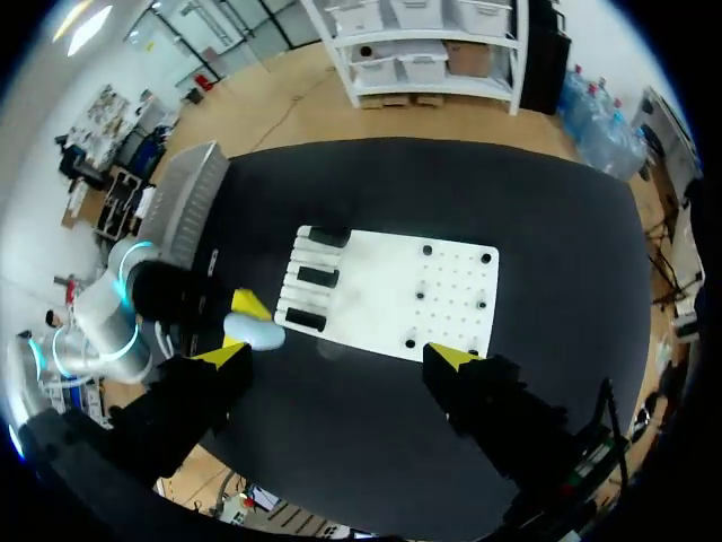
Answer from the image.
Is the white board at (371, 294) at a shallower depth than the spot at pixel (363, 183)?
yes
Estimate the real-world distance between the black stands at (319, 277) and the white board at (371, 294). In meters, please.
The white board at (371, 294) lies at a distance from the black stands at (319, 277) of about 0.072 meters.
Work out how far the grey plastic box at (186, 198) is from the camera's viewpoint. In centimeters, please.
From the lens, the grey plastic box at (186, 198) is about 41.0 centimeters away.
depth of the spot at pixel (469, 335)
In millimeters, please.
The spot at pixel (469, 335) sits 253 millimeters from the camera.
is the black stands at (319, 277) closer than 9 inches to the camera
no
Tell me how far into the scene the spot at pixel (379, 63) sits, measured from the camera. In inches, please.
In this image, the depth of the spot at pixel (379, 63) is roughly 41.7 inches.
